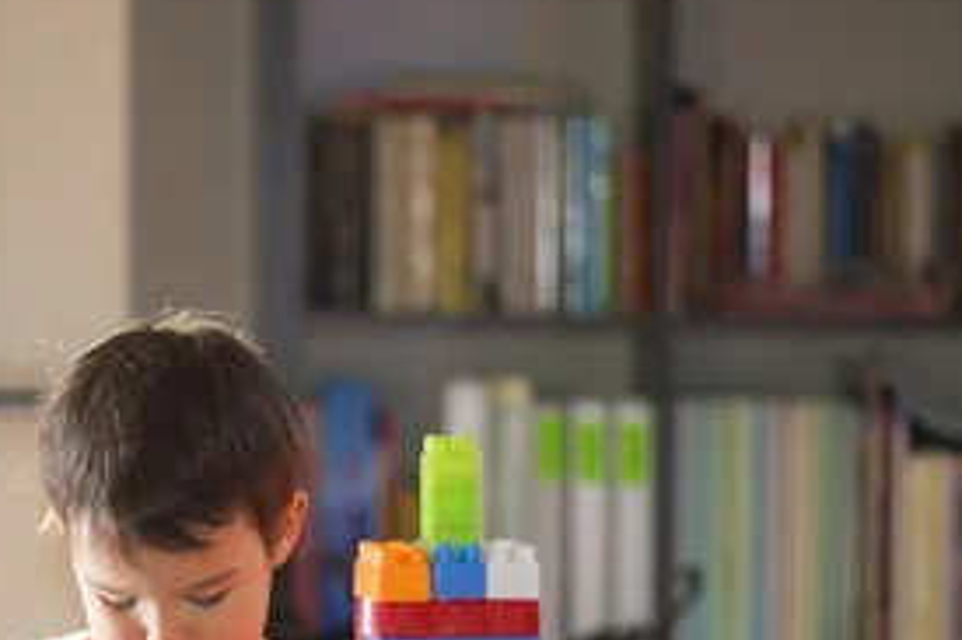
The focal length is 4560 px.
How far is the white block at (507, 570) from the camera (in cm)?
209.7
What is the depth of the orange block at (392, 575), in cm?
209.3
